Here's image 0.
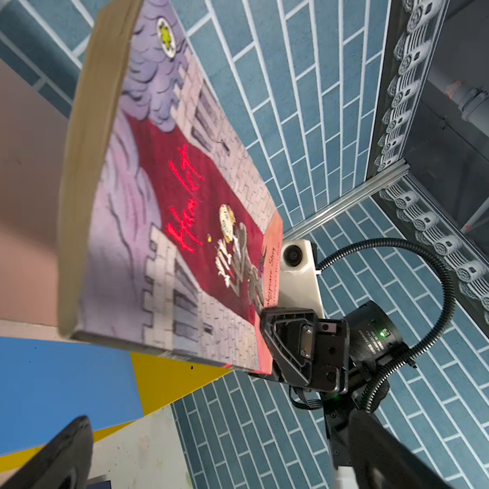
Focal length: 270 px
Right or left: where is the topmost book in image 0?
left
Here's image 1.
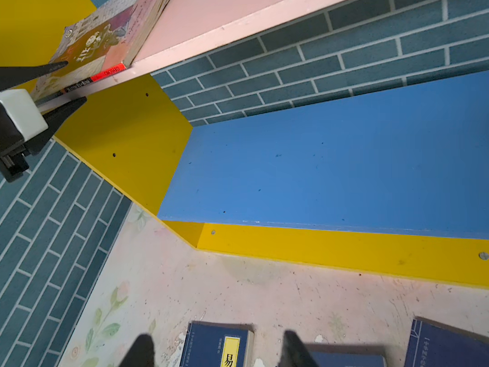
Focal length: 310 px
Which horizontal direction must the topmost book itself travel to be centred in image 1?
right
